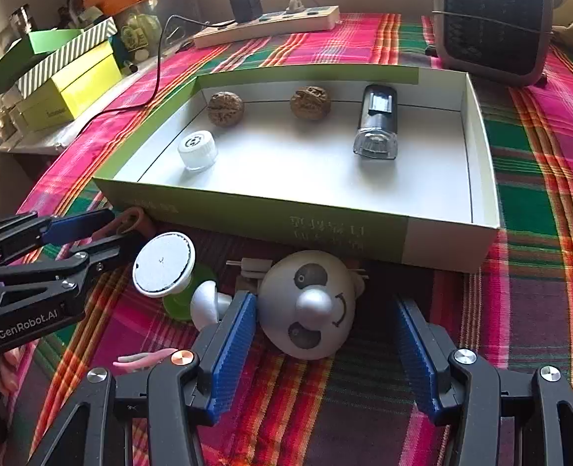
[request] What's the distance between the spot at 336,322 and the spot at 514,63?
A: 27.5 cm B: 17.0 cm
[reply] A
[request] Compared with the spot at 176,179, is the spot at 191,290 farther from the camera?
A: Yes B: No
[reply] B
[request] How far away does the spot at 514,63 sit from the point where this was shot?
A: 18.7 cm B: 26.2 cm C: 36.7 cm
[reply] A
